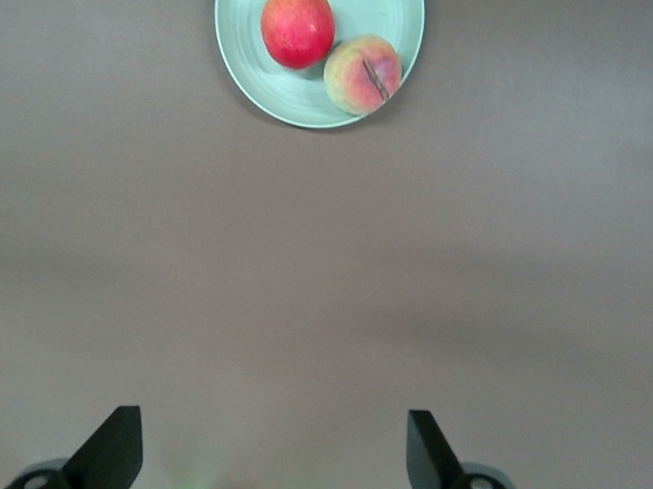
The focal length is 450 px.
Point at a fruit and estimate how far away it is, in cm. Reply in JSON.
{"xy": [298, 26], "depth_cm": 44.4}
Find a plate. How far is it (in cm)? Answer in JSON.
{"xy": [381, 5], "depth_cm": 50.0}
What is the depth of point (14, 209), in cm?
57.0
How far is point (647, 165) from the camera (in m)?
0.548
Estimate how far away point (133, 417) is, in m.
0.145
